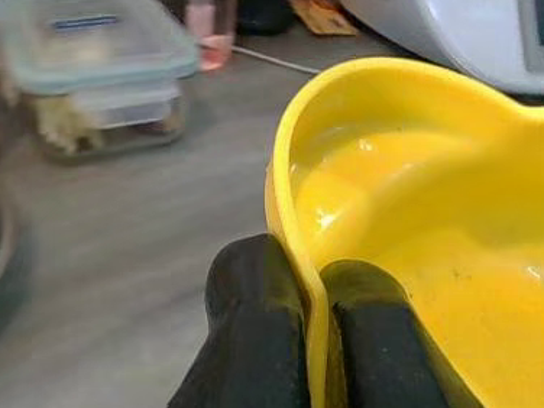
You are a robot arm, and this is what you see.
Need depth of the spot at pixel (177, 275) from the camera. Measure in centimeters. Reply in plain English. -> The range from the camera to the spot at pixel (177, 275) is 28.7 cm.
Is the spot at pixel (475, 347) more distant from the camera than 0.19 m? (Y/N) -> N.
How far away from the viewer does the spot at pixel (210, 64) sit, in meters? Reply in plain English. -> Measured from the camera, the spot at pixel (210, 64) is 0.479 m away.
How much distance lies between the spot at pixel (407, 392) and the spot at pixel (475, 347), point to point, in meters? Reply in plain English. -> Measured in 3D, the distance from the spot at pixel (407, 392) to the spot at pixel (475, 347) is 0.084 m.
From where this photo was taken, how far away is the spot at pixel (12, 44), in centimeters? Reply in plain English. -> Seen from the camera, the spot at pixel (12, 44) lies at a depth of 34.4 cm.
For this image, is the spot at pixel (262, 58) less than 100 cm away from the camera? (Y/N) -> Y.
